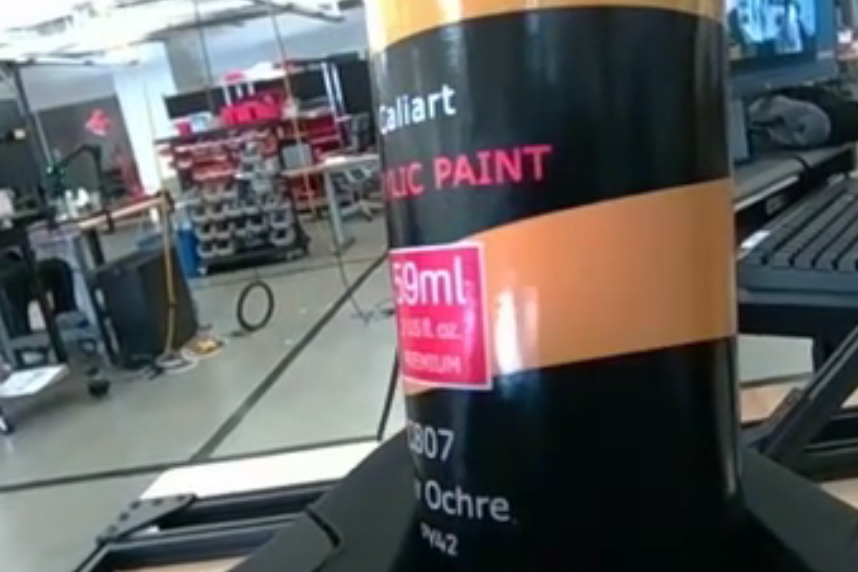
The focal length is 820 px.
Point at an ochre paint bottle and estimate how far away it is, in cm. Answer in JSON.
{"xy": [540, 274], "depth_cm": 6.9}
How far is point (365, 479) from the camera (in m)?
0.08
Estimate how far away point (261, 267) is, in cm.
592.0
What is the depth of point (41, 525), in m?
2.81
